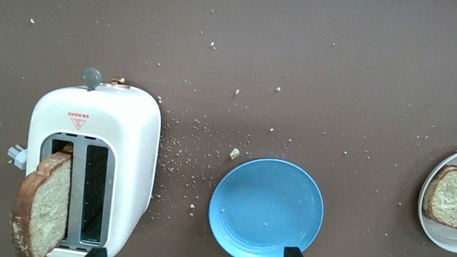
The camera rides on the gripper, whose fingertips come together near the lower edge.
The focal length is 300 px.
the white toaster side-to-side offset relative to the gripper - left 9 centimeters
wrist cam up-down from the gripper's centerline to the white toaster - up 5 centimeters
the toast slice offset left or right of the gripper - left 17 centimeters
